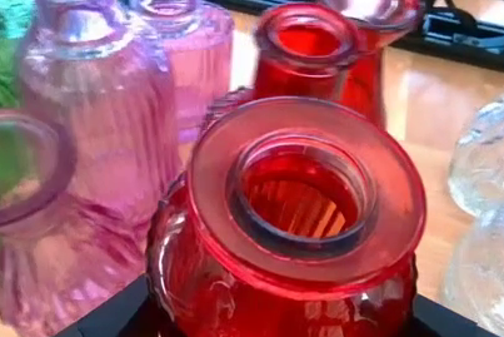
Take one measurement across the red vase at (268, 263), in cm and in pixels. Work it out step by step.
Real span ≈ 5.3 cm
Edge pixels: (154, 292), (423, 225)
Span in the image = √((423 - 154)² + (292 - 225)²) = 277 px
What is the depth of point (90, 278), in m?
0.142
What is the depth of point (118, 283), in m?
0.151
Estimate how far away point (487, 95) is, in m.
0.496
